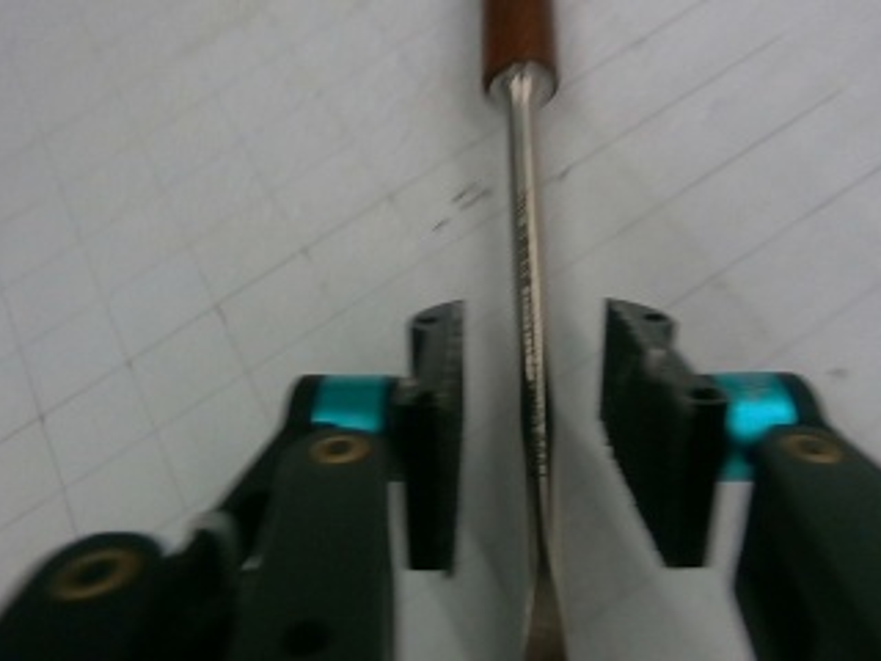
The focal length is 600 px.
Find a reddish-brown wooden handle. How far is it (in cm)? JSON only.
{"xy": [518, 39], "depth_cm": 12.6}
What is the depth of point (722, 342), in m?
0.119
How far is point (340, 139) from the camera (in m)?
0.151
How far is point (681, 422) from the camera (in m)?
0.069
